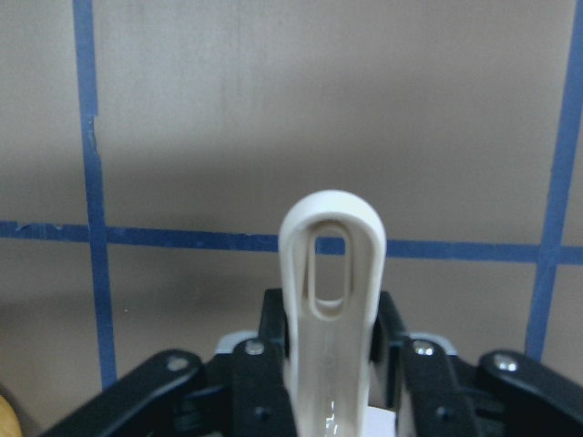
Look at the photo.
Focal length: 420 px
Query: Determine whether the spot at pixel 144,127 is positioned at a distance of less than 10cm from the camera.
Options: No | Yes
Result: No
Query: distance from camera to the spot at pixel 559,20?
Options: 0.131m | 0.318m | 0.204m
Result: 0.204m
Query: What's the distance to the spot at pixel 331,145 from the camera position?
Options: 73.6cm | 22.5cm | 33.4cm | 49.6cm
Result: 22.5cm
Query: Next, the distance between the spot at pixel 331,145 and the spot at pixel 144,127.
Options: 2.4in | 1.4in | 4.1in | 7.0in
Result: 4.1in
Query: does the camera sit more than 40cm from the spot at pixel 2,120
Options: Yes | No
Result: No
